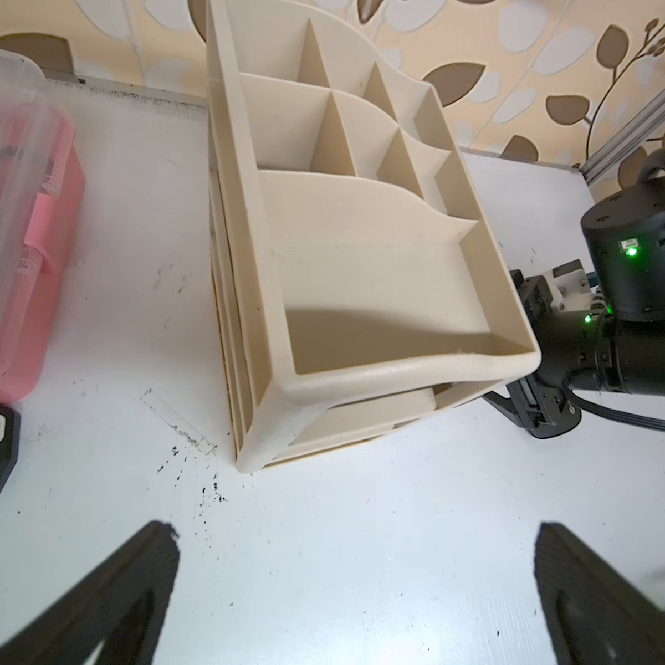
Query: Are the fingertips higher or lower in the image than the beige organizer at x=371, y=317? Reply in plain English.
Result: In the image, the fingertips appear lower than the beige organizer at x=371, y=317.
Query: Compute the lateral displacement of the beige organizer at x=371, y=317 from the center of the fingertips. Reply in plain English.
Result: My estimate is 0.3 in to the right.
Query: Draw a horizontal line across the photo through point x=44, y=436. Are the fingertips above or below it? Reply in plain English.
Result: The fingertips appear below point x=44, y=436 in the photo.
